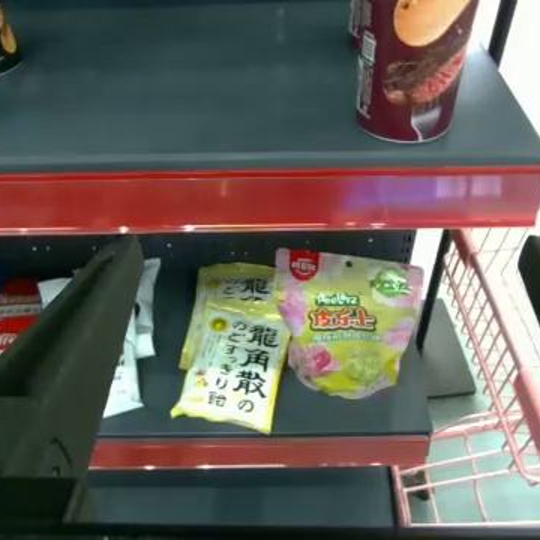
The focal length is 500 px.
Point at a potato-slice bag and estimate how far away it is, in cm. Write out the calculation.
Position in the image: (347, 297)
Opposite edges: (283, 319), (411, 335)
Apparent span = √((411 − 283)² + (335 − 319)²) = 129 px
Physical span ≈ 15.3 cm
Depth = focal length × physical span ÷ apparent span = 500 × 15.3 ÷ 129 = 59.3 cm
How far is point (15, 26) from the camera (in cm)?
49.2
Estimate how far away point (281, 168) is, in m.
0.32
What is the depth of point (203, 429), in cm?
62.6
